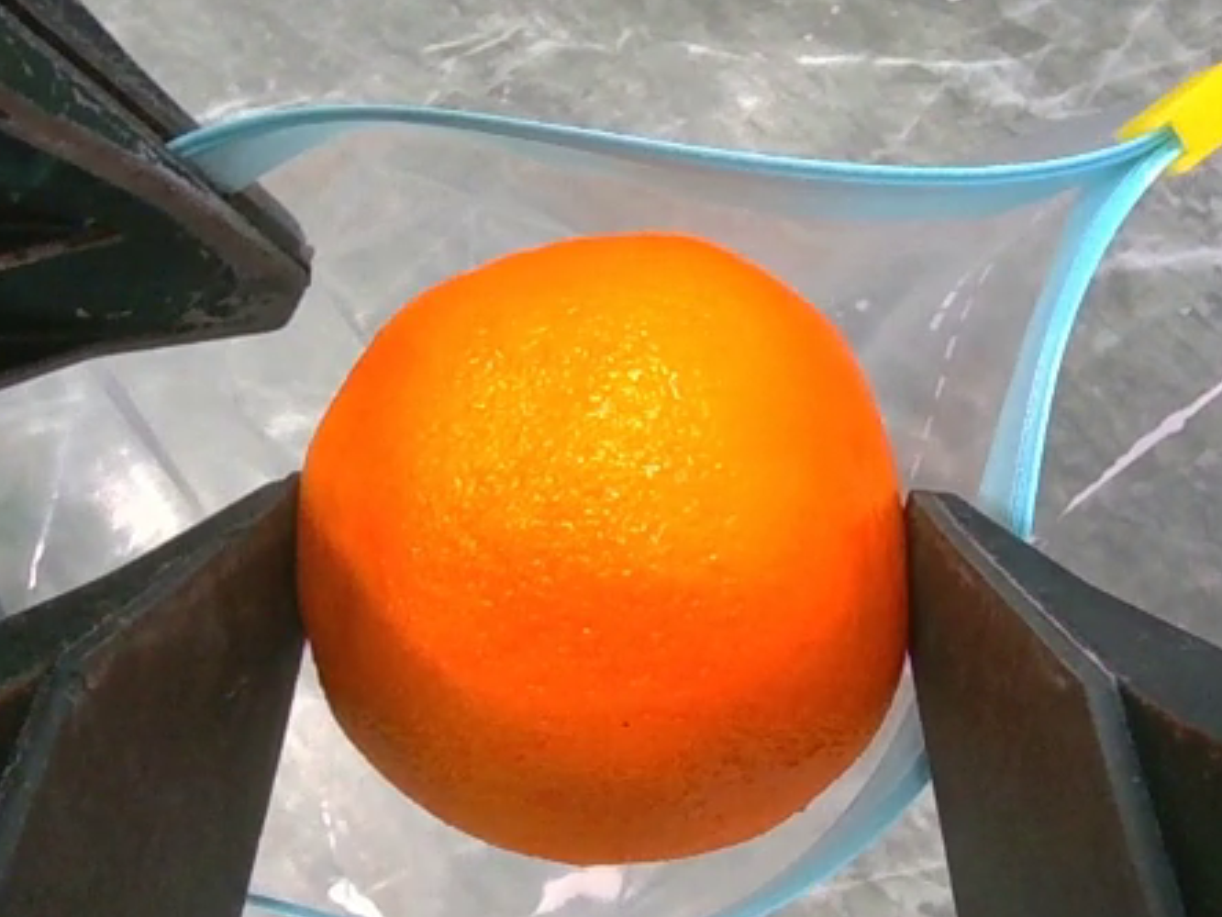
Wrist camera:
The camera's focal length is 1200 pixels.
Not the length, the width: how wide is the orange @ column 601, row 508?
I'd estimate 66 millimeters.

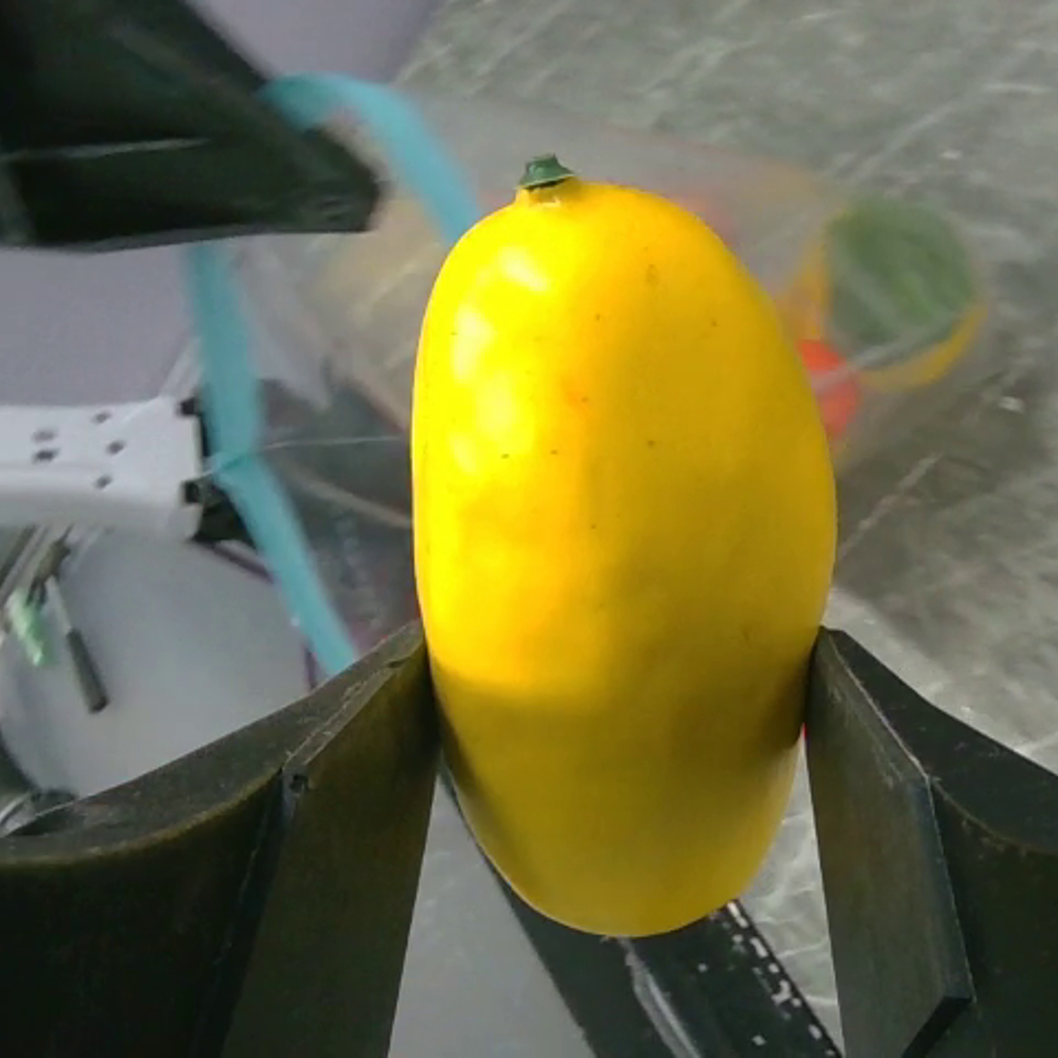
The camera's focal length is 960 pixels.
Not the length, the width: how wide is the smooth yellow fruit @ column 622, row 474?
I'd estimate 55 millimeters.

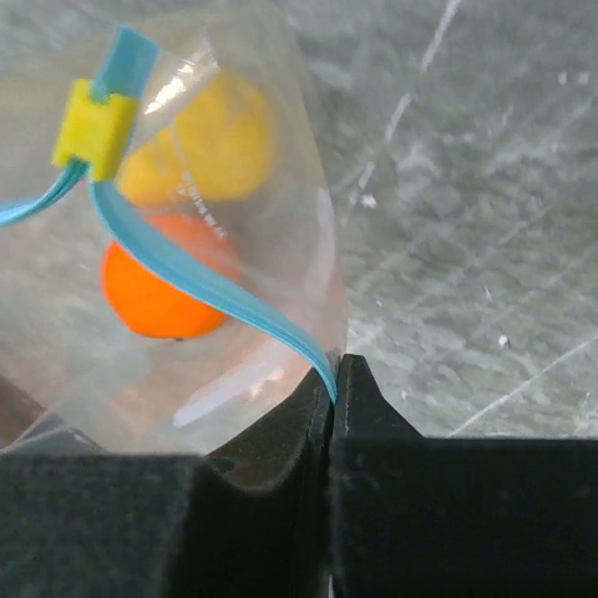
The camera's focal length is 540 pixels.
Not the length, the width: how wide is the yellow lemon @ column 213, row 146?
I'd estimate 58 millimeters.

